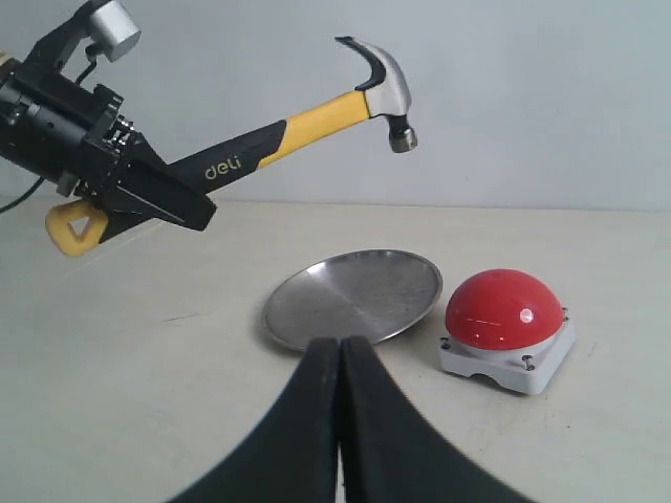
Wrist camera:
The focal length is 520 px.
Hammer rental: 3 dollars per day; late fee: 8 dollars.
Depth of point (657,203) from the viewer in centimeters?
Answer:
60
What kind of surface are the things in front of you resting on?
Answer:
They are resting on a plain, pale, flat surface.
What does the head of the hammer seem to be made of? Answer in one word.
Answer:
Metal
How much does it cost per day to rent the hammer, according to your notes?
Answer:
Renting the hammer costs 3 dollars per day.
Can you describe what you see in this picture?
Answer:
A black mechanical device holds a hammer with a yellow and black handle above a pale surface, where a round grey dish sits beside a red dome on a white base.
